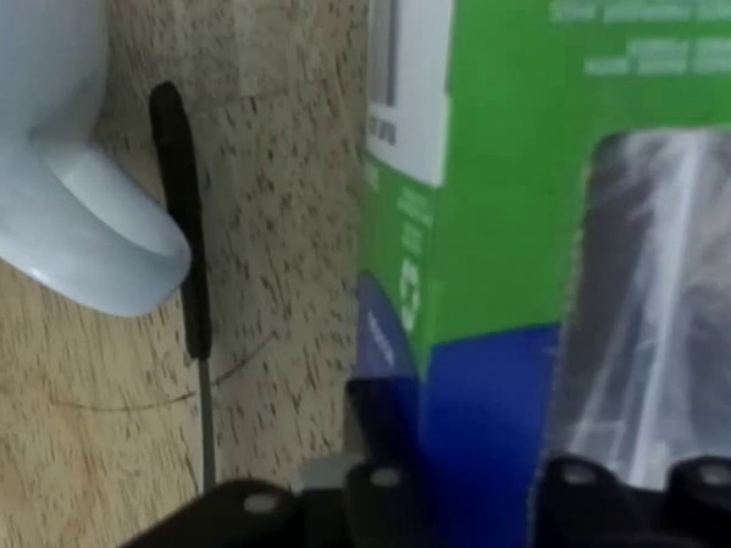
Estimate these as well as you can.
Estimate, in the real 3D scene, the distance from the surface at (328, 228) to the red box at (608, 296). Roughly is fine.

I can't answer that: there isn't a red box in the photo.

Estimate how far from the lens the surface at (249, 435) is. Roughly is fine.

Around 10 in

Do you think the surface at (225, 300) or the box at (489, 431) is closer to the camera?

The box at (489, 431)

